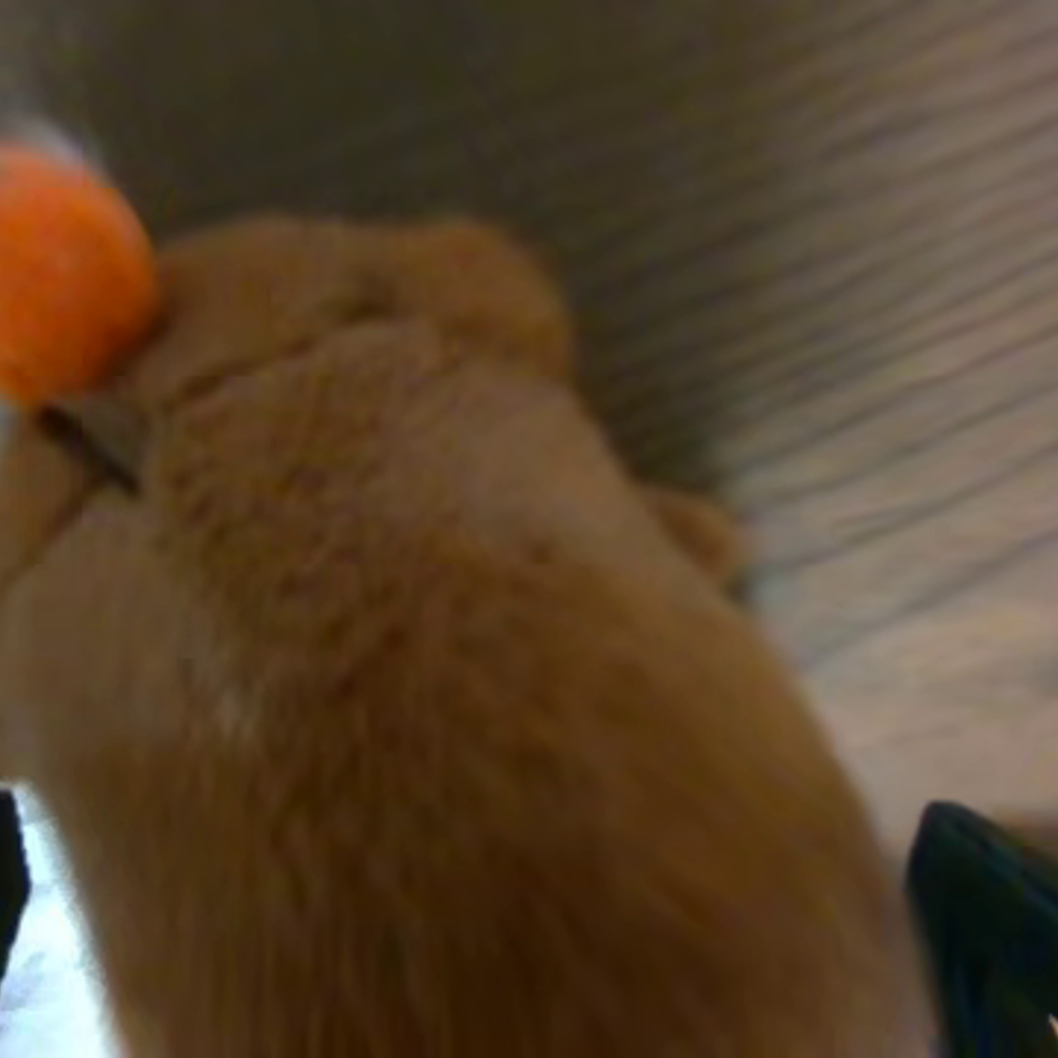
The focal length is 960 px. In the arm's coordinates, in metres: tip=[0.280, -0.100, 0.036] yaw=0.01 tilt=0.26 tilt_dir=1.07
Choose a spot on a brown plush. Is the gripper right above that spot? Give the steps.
Brown plush: pixel (371, 680)
Where the gripper would land: (447, 875)
Offset right in the image ~ -0.008 m
Offset up in the image ~ 0.024 m
Image right, in the arm's axes = (cos(yaw), sin(yaw)) = (cos(0.01), sin(0.01)) = (1.000, 0.010)
Image up, in the arm's axes = (-sin(yaw), cos(yaw)) = (-0.010, 1.000)
Move = offset right * image right + offset up * image up = -0.008 * (1.000, 0.010) + 0.024 * (-0.010, 1.000) = (-0.008, 0.024) m
Target = tip + move = (0.280, -0.100) + (-0.008, 0.024) = (0.272, -0.076) m
Distance to move = sqrt((-0.008)**2 + 0.024**2) = 0.025 m
Lined up (within 0.02 m)? 0.025 >= 0.02, so no
